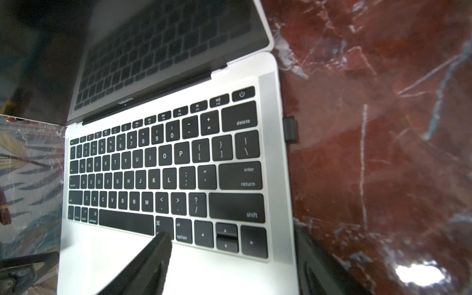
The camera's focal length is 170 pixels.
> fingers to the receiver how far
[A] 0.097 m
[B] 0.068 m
[B]
